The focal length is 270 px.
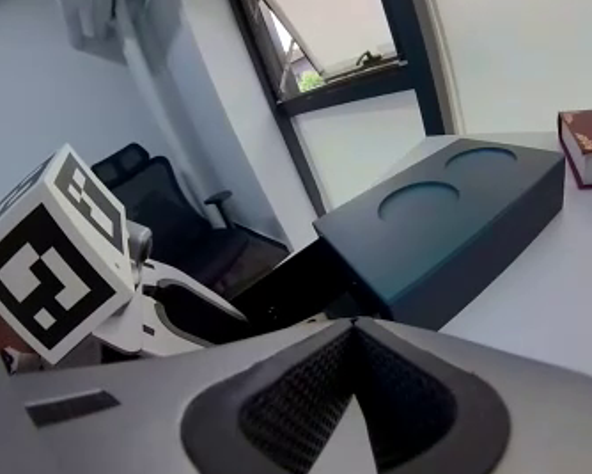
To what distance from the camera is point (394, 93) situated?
33.33 inches

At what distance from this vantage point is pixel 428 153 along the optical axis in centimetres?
45.7

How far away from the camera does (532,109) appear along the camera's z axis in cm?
52.1

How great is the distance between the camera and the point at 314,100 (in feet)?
3.720

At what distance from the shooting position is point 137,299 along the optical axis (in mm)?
157

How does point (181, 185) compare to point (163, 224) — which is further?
point (181, 185)

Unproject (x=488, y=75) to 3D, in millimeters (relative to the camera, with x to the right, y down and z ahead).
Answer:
(557, -469, 564)

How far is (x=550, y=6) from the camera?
1.027 ft

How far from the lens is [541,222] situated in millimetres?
195

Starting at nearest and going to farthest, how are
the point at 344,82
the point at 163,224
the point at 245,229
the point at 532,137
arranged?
the point at 532,137 < the point at 344,82 < the point at 163,224 < the point at 245,229

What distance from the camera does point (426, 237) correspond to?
192 mm

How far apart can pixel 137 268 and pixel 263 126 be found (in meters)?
1.340

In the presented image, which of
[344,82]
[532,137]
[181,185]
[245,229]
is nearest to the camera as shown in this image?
[532,137]

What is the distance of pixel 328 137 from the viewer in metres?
1.293

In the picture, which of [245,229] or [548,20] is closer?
[548,20]

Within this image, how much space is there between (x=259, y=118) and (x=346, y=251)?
1317 mm

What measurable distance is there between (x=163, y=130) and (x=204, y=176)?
0.439m

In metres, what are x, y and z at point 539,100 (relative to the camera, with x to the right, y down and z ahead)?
(0.675, -0.367, 0.489)

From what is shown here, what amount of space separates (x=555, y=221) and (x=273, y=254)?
68.99 inches

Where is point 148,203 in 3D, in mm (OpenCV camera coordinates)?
(-858, -170, 1502)

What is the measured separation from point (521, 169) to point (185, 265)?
1365mm

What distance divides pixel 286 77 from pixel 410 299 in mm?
1473

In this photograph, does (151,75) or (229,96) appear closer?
(229,96)
